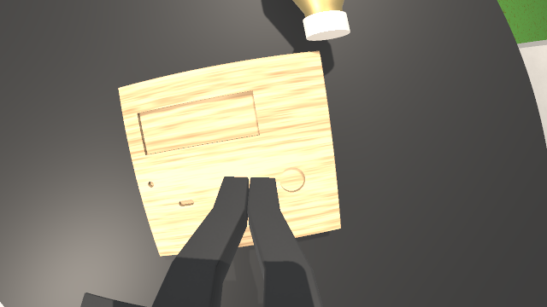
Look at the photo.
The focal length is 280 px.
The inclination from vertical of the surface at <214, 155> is 90°.
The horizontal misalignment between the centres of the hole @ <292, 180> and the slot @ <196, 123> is 3 inches.
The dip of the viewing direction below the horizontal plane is 79°.
